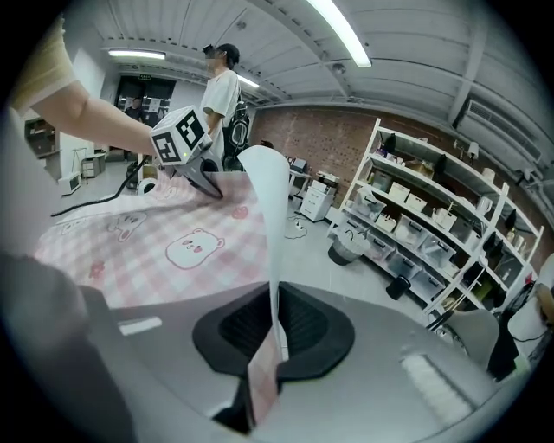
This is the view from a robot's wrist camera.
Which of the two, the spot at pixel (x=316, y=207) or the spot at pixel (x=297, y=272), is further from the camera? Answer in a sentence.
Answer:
For the spot at pixel (x=316, y=207) versus the spot at pixel (x=297, y=272), the deeper object is the spot at pixel (x=316, y=207).
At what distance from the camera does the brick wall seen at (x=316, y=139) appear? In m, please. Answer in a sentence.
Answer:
The brick wall seen at (x=316, y=139) lies at roughly 2.77 meters from the camera.
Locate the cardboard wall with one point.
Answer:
I can't tell, because I don't see any cardboard wall.
